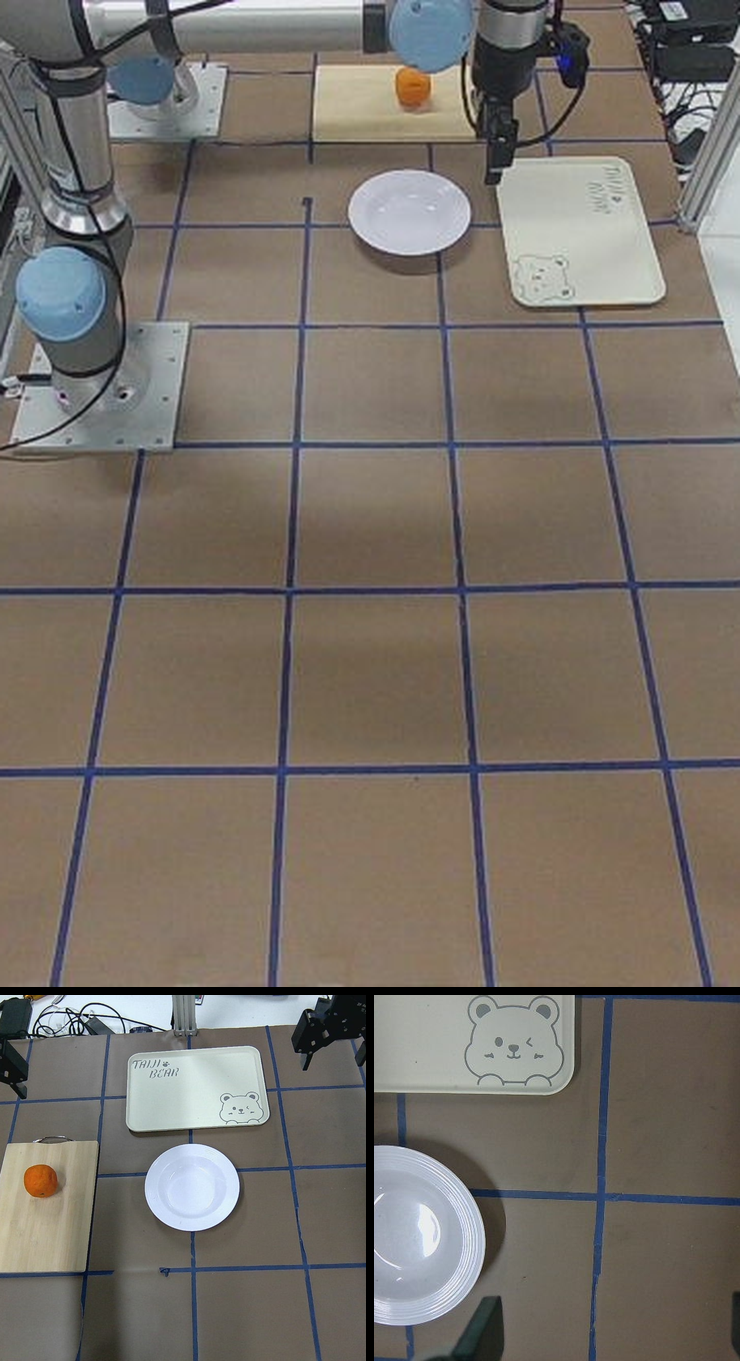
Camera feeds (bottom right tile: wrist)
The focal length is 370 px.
Would the plate at [399, 1236] remain out ahead of the end effector after it moves 6.5in forward?
A: No
B: Yes

B

Is the plate at [399, 1236] right of the gripper or left of it?
A: left
B: right

A

